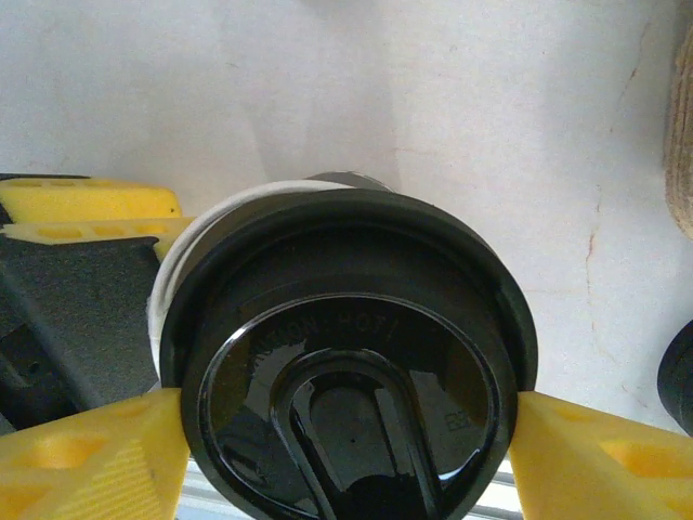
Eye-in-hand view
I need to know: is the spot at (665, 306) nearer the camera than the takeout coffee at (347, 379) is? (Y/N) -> N
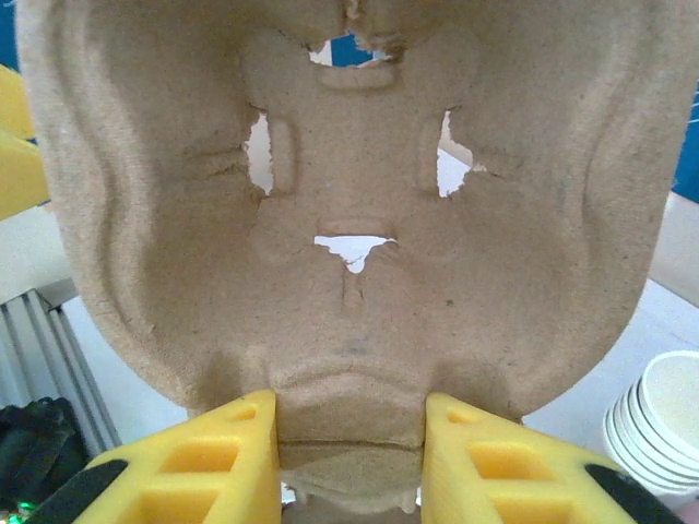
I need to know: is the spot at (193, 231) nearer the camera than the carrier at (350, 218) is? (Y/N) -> Y
